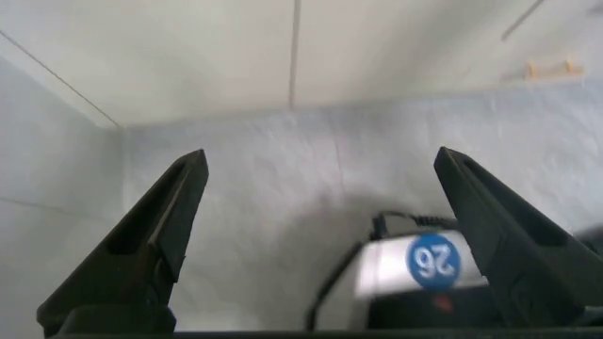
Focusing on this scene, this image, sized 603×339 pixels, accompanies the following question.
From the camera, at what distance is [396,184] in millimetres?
850

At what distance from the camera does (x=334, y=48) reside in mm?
537

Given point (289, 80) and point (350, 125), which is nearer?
point (289, 80)

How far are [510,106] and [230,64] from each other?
821 millimetres

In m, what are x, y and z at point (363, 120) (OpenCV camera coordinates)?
(0.176, -0.152, 0.872)

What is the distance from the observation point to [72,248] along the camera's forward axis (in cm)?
55.1

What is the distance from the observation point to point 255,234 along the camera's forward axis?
78.7 centimetres

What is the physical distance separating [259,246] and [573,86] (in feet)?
3.446

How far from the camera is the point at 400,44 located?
0.555 m

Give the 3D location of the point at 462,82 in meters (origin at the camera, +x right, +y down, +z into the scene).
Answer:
(0.392, -0.222, 0.744)

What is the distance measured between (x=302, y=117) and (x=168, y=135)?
1.187 ft

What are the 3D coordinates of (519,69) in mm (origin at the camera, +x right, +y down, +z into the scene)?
(516, -247, 719)

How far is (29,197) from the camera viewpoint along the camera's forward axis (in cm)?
47.0

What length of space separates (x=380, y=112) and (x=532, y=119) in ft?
1.528

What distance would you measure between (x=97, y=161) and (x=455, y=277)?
29.64 inches

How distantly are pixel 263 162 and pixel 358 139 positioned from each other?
0.272 m

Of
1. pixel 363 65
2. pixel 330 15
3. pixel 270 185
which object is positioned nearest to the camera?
pixel 330 15

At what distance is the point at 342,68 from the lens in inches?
23.86

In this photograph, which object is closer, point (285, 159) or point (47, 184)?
point (47, 184)

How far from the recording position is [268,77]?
1.959 ft

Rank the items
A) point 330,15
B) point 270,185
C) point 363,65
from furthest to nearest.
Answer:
point 270,185
point 363,65
point 330,15

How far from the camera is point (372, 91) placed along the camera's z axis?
736 mm

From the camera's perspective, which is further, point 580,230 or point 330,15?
point 580,230
